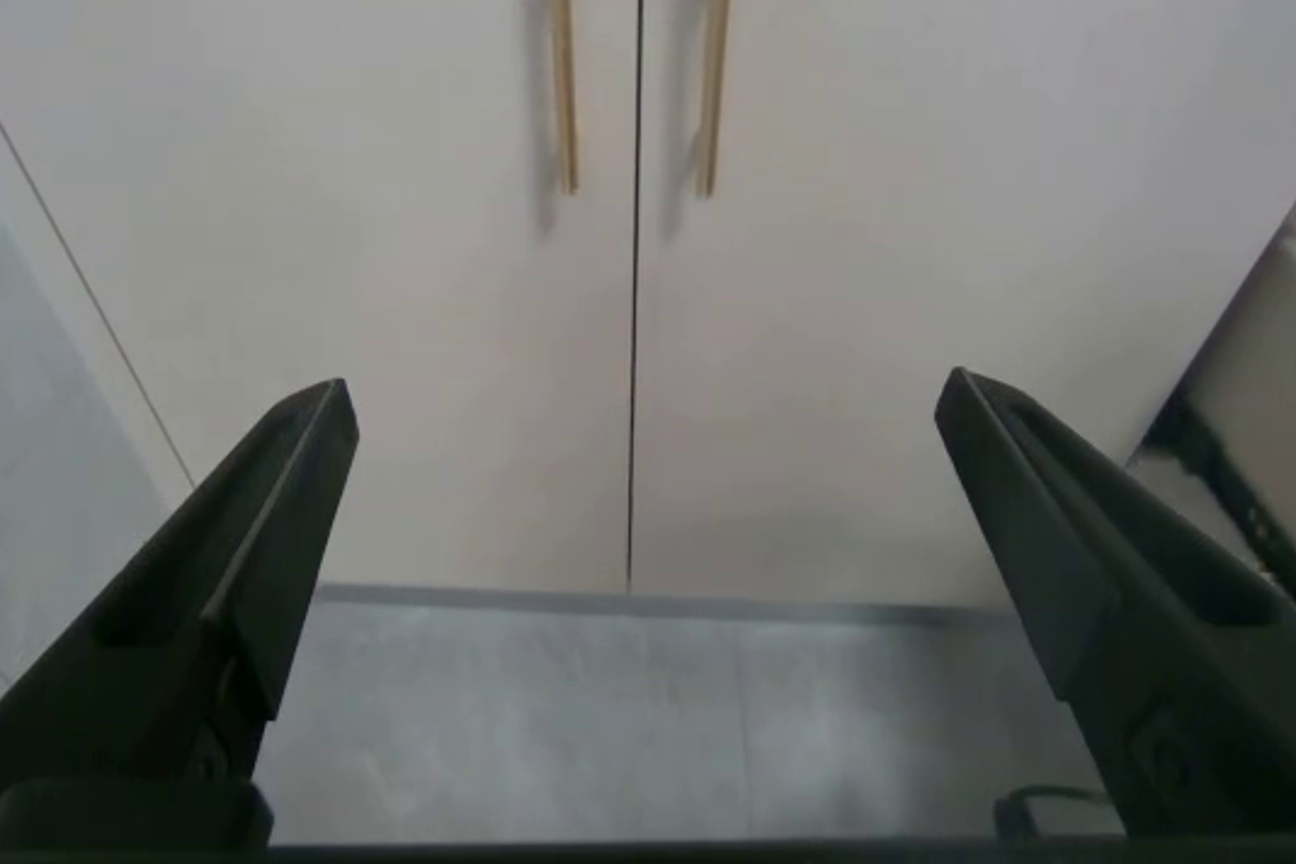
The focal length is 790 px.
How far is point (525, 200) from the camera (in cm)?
47.4
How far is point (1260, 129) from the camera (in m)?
0.431
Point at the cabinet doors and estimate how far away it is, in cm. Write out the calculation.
Position in the image: (911, 282)
Endpoints: (641, 298), (1231, 298)
Size in the image = 1231 - 641 = 590 px
Physical size: about 38.6 cm
Depth = focal length * physical size / size in the image = 790 * 38.6 / 590 = 51.7 cm
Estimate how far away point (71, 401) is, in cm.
58.0
